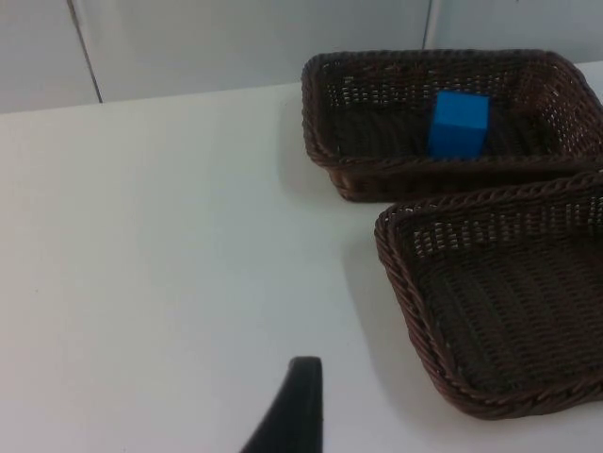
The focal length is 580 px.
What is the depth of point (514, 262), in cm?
50.8
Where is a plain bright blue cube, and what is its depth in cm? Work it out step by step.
Position in the image: (459, 125)
Opposite edges: (432, 123), (486, 130)
Span in the image = sqrt((486 - 432)**2 + (130 - 123)**2) = 54 px
Real span ~ 5.0 cm
Depth = focal length * real span / span in the image = 580 * 5.0 / 54 = 53.7 cm
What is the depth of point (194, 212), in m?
0.568
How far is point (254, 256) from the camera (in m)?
0.531
